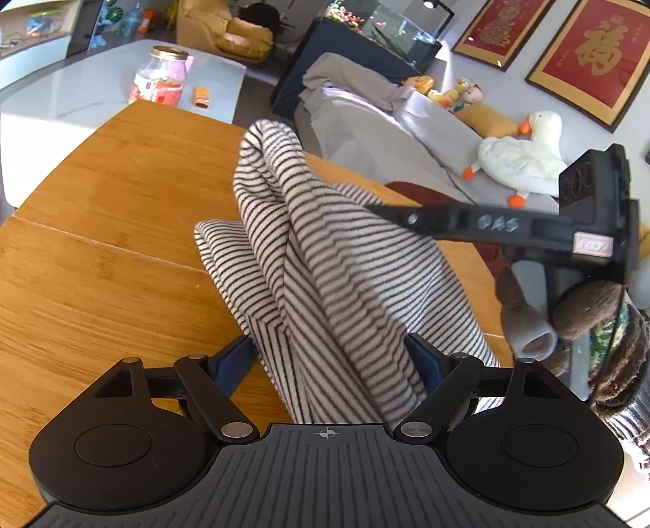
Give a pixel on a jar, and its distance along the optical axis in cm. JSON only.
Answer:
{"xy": [160, 78], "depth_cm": 45.5}

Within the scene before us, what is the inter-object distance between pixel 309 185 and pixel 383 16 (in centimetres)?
261.8

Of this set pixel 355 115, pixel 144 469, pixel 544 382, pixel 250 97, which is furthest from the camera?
pixel 250 97

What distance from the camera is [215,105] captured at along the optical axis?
2.252 feet

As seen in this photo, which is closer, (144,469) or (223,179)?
(144,469)

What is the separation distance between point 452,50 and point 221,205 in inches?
104.18

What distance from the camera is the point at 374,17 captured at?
1774 mm

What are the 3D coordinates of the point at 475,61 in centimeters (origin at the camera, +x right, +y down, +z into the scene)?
(110.5, -152.4, 165.8)

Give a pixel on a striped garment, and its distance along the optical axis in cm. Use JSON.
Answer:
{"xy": [325, 260], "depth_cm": 11.6}

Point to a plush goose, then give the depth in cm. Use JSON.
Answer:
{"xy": [525, 156], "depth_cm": 104.6}

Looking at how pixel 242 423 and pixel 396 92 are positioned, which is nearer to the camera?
pixel 242 423

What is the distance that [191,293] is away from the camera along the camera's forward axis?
0.169 m

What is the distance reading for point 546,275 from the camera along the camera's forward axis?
16.1 cm

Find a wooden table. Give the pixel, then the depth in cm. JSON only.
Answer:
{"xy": [102, 260], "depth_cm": 14.6}

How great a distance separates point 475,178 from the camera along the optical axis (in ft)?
4.148

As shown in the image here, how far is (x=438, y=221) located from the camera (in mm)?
151

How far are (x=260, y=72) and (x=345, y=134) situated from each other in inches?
112.96

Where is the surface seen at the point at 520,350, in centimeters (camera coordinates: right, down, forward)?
(12.3, 5.3, 15.8)

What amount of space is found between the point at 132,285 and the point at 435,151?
171.8cm

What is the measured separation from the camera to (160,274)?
16.5cm

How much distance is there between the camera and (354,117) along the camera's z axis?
1264 mm
